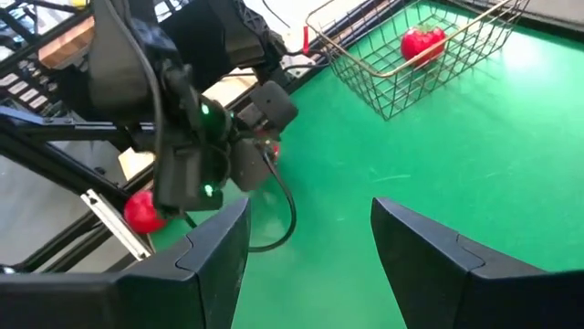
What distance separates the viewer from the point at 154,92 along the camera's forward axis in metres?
0.237

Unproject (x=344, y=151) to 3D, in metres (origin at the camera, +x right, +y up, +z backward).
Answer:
(0.087, 0.022, -0.485)

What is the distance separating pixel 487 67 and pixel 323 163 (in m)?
0.317

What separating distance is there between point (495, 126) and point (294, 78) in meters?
0.356

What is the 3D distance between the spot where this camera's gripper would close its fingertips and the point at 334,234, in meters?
0.321

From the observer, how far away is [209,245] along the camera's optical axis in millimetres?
69

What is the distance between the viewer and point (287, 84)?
59.1 cm

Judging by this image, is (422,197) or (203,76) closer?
(422,197)

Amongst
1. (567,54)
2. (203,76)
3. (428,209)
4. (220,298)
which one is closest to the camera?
(220,298)

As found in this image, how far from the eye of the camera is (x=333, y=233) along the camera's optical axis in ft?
1.366

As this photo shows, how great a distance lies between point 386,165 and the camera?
1.466 ft

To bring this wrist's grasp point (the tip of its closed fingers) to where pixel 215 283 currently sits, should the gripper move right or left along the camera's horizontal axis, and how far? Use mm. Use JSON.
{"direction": "left", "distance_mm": 28}

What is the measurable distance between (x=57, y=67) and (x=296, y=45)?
3.825 feet

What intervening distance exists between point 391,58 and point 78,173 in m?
0.574

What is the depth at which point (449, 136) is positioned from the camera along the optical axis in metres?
0.441

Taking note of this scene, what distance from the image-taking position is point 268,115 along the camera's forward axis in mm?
392

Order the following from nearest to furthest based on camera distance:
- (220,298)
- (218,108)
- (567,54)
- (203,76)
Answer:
(220,298) → (218,108) → (567,54) → (203,76)

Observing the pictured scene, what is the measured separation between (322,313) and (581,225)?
12.40 inches

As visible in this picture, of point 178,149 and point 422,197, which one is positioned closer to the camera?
point 178,149

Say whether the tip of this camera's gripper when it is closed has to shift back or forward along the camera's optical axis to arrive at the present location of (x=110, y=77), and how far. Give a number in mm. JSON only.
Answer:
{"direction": "forward", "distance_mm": 132}

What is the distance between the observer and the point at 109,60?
0.241 m

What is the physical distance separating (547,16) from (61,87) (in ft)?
5.429

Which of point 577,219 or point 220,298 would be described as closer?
point 220,298

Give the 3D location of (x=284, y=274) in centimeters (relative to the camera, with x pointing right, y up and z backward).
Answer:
(-0.9, -15.1, -40.8)

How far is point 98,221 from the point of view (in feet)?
1.817

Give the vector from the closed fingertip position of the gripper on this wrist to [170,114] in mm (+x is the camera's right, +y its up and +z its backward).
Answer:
(-115, 62, -148)

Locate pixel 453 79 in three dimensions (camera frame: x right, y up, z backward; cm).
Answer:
(27.4, 14.2, -49.5)
